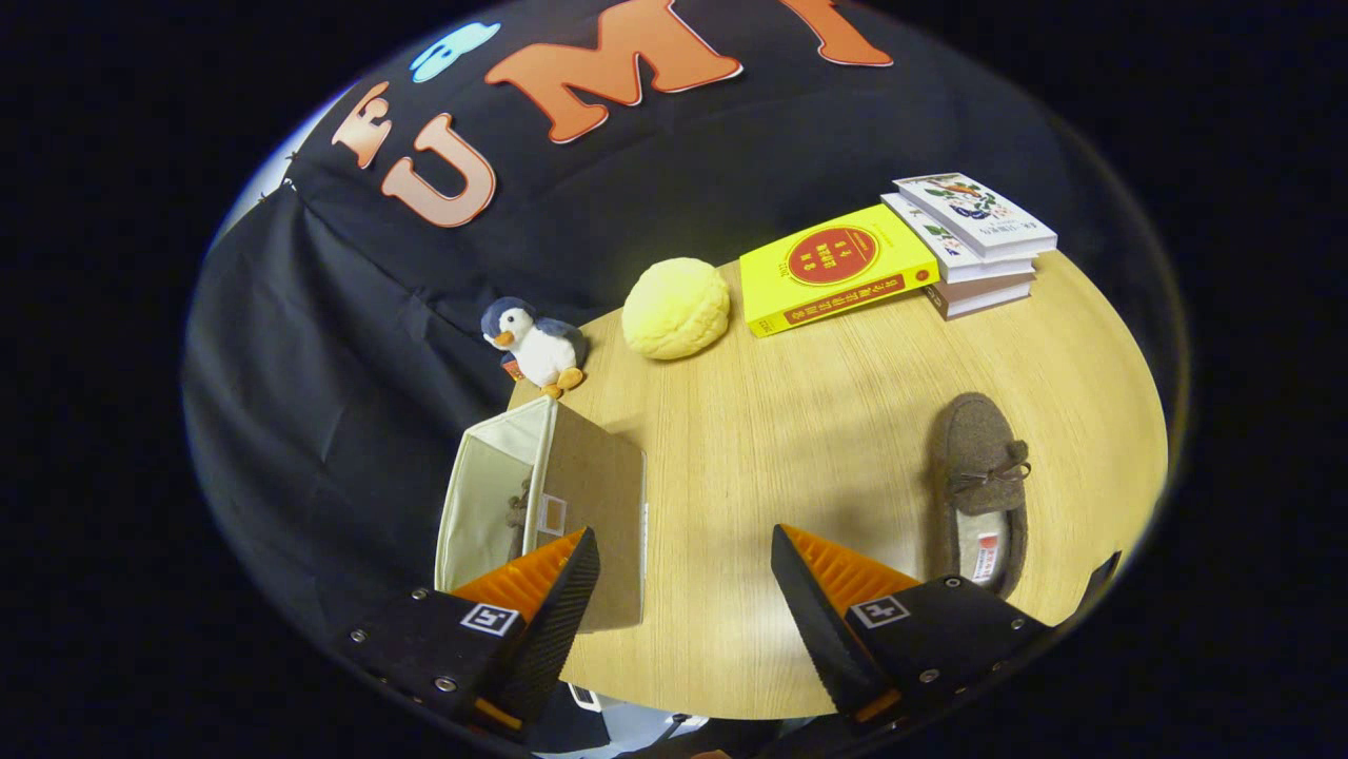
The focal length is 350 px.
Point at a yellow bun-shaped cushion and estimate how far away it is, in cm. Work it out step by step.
Pixel: (676, 309)
Edge pixels: (623, 308), (728, 308)
Size in pixels = 728 - 623 = 105 px
Physical size ≈ 14.2 cm
Depth = focal length × physical size / size in pixels = 350 × 14.2 / 105 = 47.3 cm
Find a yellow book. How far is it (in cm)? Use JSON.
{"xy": [849, 261], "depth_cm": 38.3}
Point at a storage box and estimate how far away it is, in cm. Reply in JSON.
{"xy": [540, 456], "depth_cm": 28.1}
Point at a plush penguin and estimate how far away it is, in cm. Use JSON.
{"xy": [550, 346], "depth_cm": 57.2}
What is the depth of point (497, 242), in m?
0.65
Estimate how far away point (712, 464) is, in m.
0.39
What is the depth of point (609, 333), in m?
0.66
